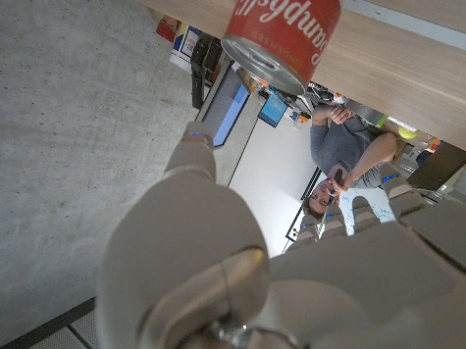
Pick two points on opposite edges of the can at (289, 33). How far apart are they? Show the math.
Actual span: about 6.1 cm
Opposite edges: (232, 12), (325, 47)
Span in the image = sqrt((325 - 232)^2 + (47 - 12)^2) = 99 px
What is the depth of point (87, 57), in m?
0.82
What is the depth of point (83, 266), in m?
1.27
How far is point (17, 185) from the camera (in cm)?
81.9
